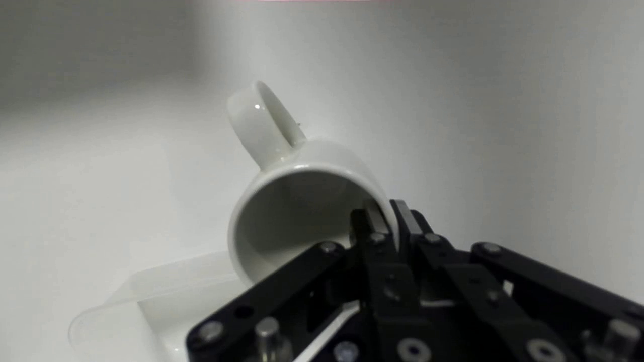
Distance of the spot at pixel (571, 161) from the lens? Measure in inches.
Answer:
The distance from the camera to the spot at pixel (571, 161) is 10.3 in.
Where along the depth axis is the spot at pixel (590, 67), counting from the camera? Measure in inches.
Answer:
The spot at pixel (590, 67) sits 9.2 in from the camera.
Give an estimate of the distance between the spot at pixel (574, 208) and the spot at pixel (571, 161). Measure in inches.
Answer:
The distance separating the spot at pixel (574, 208) and the spot at pixel (571, 161) is roughly 1.6 in.
